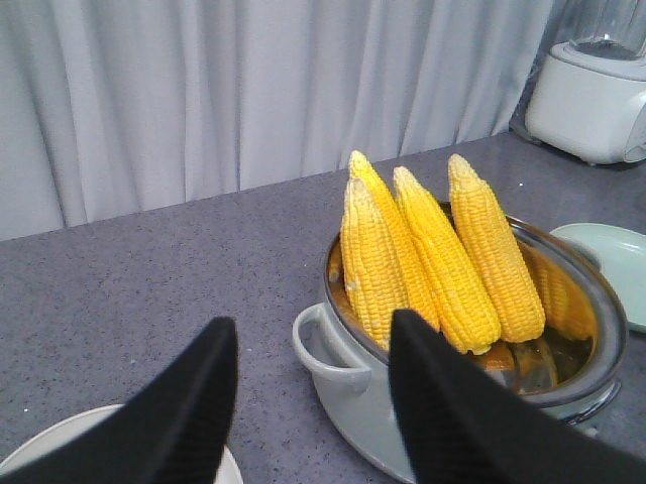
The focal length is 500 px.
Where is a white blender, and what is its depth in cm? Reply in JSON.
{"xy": [586, 110], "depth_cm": 86.3}
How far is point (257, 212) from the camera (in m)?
0.736
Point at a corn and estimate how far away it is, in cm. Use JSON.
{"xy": [469, 325], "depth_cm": 43.9}
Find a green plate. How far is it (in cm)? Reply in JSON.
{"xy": [618, 249], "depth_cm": 68.5}
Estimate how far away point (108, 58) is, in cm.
58.8
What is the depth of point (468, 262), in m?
0.459
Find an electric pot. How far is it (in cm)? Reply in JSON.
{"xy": [555, 367], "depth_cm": 43.9}
